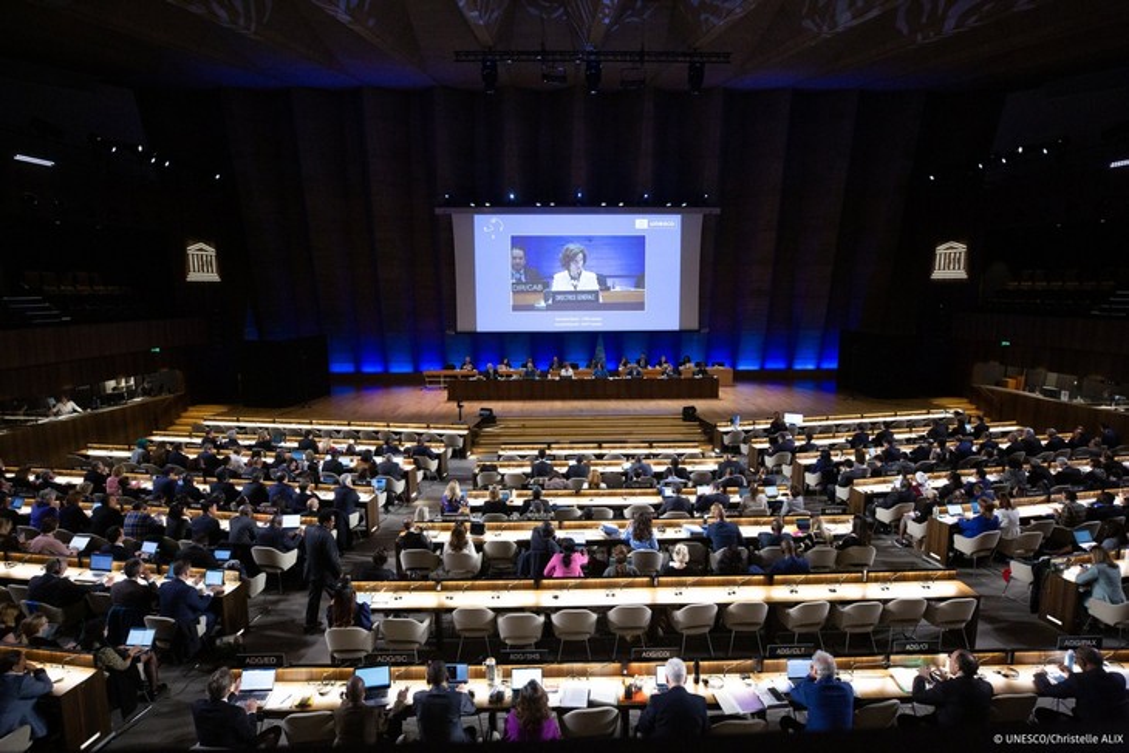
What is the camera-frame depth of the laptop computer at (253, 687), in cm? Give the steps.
Edges: (237, 684), (274, 684)
Physical size across the line of sight ≈ 29.0 cm
Size in pixels = 274 - 237 = 37 px
Focal length ≈ 710 px
Distance = focal length × physical size / size in pixels = 710 × 29.0 / 37 = 556.5 cm
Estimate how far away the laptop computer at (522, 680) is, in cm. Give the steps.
Edges: (510, 680), (543, 680)
Physical size across the line of sight ≈ 25.9 cm
Size in pixels = 543 - 510 = 33 px
Distance = focal length × physical size / size in pixels = 710 × 25.9 / 33 = 557.2 cm
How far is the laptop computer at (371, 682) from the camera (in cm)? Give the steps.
Edges: (372, 666), (372, 705)
Physical size across the line of sight ≈ 30.0 cm
Size in pixels = 705 - 666 = 39 px
Distance = focal length × physical size / size in pixels = 710 × 30.0 / 39 = 546.2 cm
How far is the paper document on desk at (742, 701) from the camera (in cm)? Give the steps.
Edges: (717, 702), (761, 699)
Physical size across the line of sight ≈ 33.5 cm
Size in pixels = √((761 - 717)² + (702 - 699)²) = 44 px
Distance = focal length × physical size / size in pixels = 710 × 33.5 / 44 = 540.6 cm
